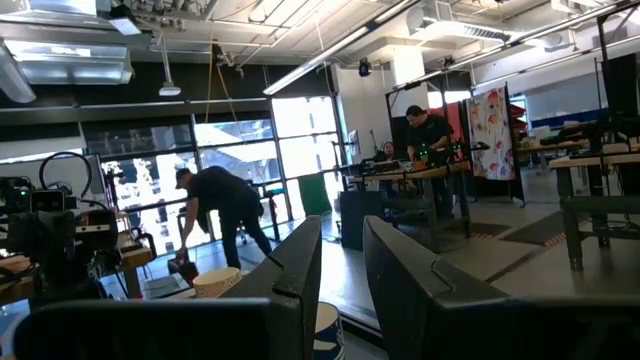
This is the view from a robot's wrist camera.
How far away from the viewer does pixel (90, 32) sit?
249.0 cm

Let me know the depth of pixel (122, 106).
330.4 cm

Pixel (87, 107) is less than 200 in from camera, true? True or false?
true

